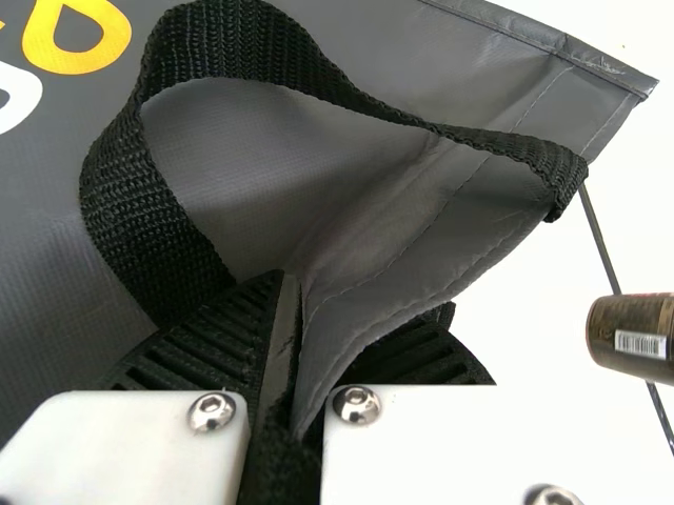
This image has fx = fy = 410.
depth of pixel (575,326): 0.443 metres
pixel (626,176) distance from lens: 0.554 metres
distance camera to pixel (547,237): 0.455 metres
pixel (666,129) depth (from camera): 0.629 metres
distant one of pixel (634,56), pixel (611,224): pixel (634,56)
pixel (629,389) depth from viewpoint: 0.458 metres
